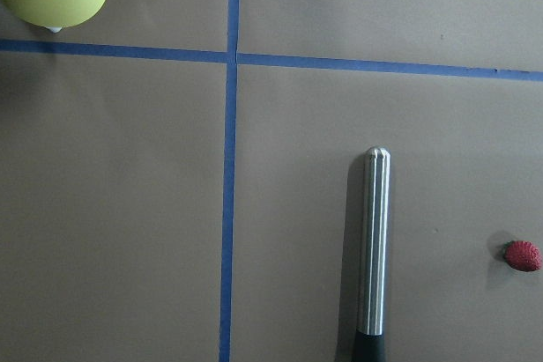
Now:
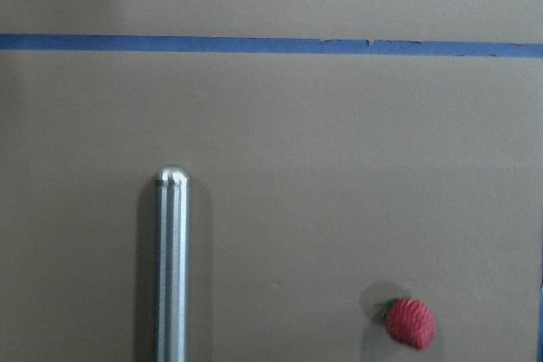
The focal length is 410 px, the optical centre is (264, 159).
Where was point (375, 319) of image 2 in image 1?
[497, 255]
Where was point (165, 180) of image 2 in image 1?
[375, 155]
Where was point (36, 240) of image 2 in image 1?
[282, 195]
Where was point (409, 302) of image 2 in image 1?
[523, 242]
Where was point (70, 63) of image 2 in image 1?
[310, 76]
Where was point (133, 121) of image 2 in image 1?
[348, 116]
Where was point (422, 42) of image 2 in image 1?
[529, 71]
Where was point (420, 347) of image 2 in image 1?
[536, 268]
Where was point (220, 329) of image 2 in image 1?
[398, 260]
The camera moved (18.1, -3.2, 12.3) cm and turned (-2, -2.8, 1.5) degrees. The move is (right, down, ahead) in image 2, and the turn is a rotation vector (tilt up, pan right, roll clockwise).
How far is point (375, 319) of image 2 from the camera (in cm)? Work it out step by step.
In image 1: (497, 255)
Lens distortion: small
With the camera's turn undone = (497, 255) rotated by (2, 2.8, -1.5) degrees = (525, 236)
Disparity in x = 525 - 375 = 150 px
Pixels from centre = 525 - 264 = 261 px
Depth = (focal length × move right - pixels from centre × move ahead) / disparity = (410 × 18.1 - 261 × 12.3) / 150 = (7421 - 3210.3) / 150 = 4210.7 / 150 = 28.1 cm
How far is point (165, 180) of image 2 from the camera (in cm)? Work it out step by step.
In image 1: (375, 155)
Lens distortion: small
With the camera's turn undone = (375, 155) rotated by (2, 2.8, -1.5) degrees = (397, 137)
Disparity in x = 397 - 165 = 232 px
Pixels from centre = 397 - 264 = 133 px
Depth = (focal length × move right - pixels from centre × move ahead) / disparity = (410 × 18.1 - 133 × 12.3) / 232 = (7421 - 1635.9) / 232 = 5785.1 / 232 = 24.9 cm
